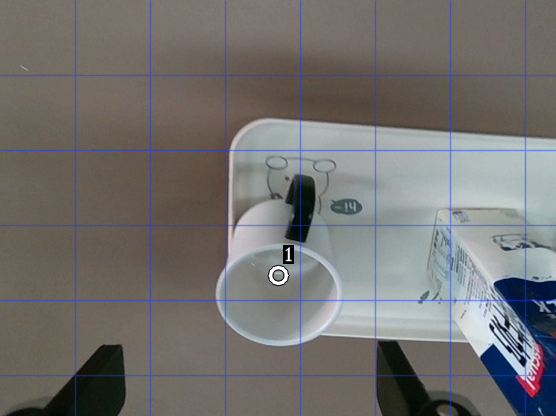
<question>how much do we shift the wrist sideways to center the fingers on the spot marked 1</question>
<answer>8 millimeters to the right</answer>
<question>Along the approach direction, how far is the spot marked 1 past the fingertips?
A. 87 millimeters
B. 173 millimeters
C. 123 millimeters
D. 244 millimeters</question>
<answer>D.</answer>
